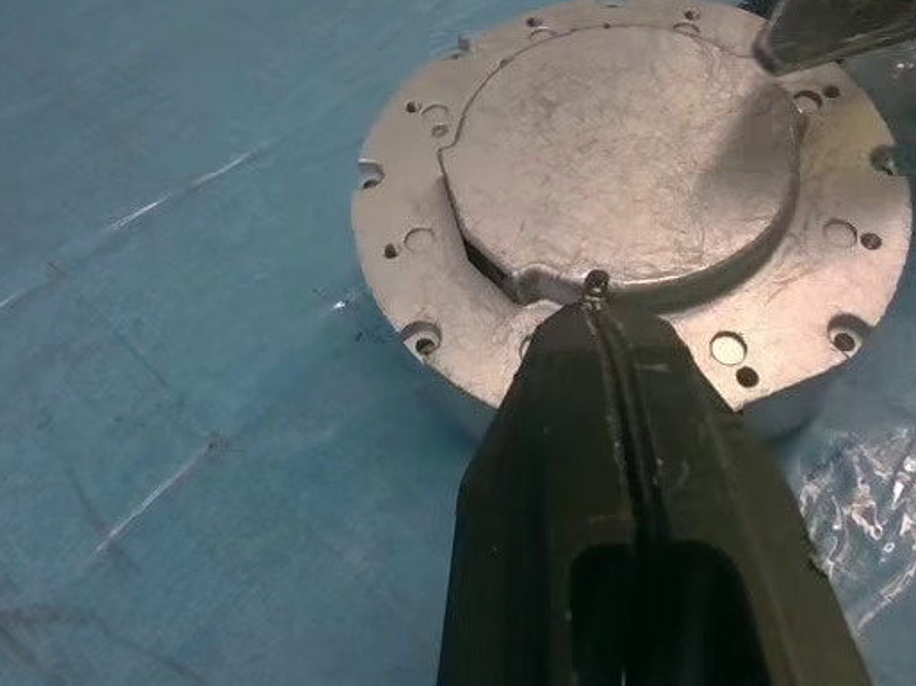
Would a ruler show the central hub located at (631, 152) as wider than 120 millimeters?

No

At what distance from the camera does the central hub located at (631, 152) appear? (in millimeters) No need to be exact.

120 millimeters

